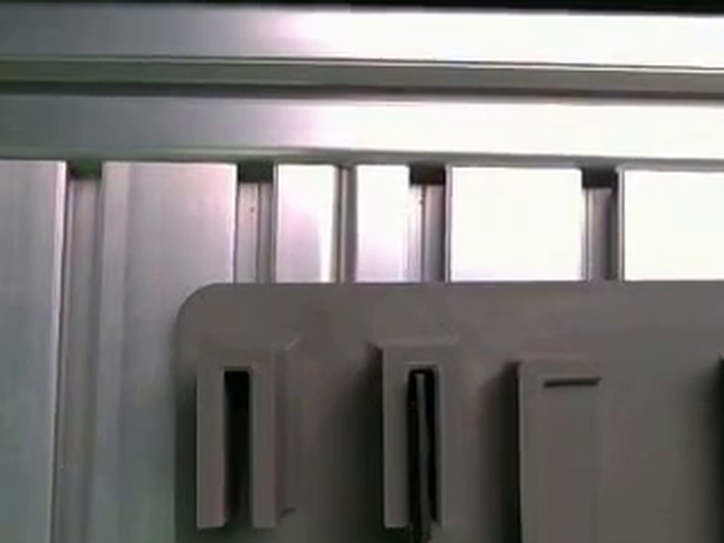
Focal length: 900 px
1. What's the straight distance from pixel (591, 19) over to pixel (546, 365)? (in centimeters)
8 cm
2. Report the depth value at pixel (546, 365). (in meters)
0.19 m
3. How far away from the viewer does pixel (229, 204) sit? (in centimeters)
20 cm
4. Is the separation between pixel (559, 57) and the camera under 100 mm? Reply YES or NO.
NO
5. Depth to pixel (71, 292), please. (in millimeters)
202 mm
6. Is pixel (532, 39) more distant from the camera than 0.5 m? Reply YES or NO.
NO
